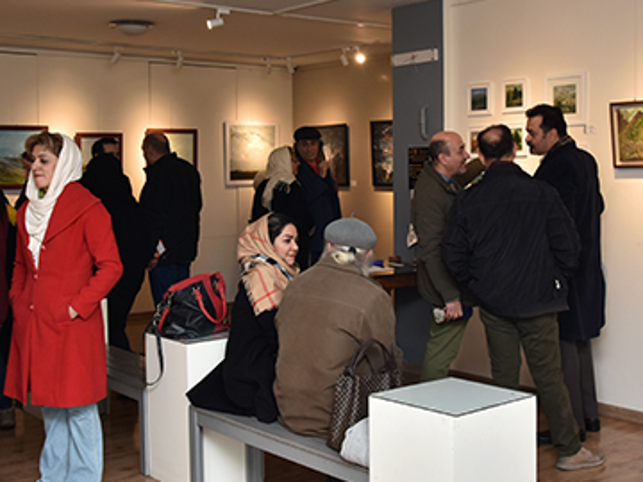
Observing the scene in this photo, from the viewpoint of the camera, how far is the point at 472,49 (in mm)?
7333

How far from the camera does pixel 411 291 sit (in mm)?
7727

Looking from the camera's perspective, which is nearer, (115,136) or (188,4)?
(188,4)

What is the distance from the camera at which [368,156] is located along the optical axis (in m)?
10.9

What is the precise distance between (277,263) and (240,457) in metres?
1.11

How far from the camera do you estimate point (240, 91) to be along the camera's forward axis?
11.8 meters

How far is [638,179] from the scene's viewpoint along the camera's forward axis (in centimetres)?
623

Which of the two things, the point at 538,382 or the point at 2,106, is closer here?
the point at 538,382

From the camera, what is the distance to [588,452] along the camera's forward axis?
5.25 meters

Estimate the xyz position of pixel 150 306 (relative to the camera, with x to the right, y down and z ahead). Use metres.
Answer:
(-2.03, 0.78, 11.41)

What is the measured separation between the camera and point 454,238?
5024mm

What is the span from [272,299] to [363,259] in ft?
1.79

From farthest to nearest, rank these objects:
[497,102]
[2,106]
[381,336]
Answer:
[2,106] → [497,102] → [381,336]

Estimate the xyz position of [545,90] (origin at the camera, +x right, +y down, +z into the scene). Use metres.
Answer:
(1.62, -1.09, 6.79)

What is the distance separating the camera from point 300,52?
36.1 feet

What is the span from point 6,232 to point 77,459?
1.85 meters

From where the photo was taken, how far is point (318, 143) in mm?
7923

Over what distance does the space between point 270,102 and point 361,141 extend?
163cm

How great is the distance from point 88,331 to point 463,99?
409 cm

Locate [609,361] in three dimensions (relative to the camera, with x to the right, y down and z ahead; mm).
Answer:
(1985, 829, 6447)

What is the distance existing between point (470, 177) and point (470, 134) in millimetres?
1321

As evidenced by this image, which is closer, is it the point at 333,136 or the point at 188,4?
the point at 188,4

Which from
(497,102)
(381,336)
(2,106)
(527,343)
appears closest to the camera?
(381,336)
